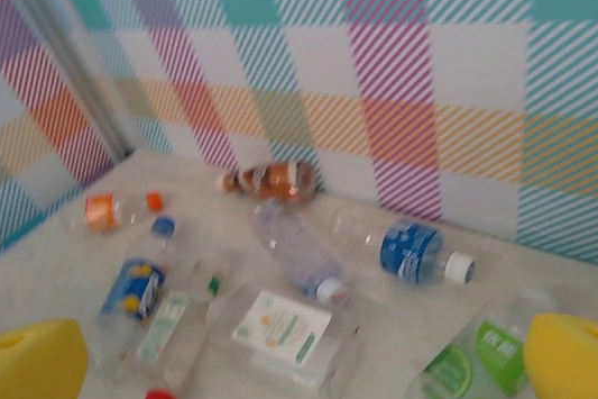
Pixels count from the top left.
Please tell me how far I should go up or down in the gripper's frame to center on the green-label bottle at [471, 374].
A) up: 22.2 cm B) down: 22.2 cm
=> B
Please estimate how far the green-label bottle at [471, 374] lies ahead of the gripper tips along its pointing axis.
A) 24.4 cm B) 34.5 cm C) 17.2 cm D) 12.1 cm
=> C
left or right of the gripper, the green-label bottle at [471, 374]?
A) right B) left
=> A
